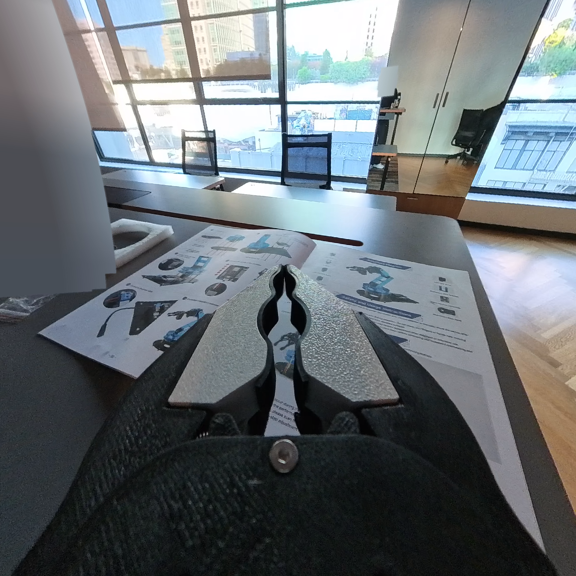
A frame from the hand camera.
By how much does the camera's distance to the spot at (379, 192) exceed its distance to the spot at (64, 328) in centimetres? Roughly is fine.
237
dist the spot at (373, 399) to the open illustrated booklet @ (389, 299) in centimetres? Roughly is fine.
24
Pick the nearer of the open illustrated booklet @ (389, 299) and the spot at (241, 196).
open illustrated booklet @ (389, 299)
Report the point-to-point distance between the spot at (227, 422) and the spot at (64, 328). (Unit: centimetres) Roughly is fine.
29
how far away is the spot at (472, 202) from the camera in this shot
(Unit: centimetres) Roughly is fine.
263
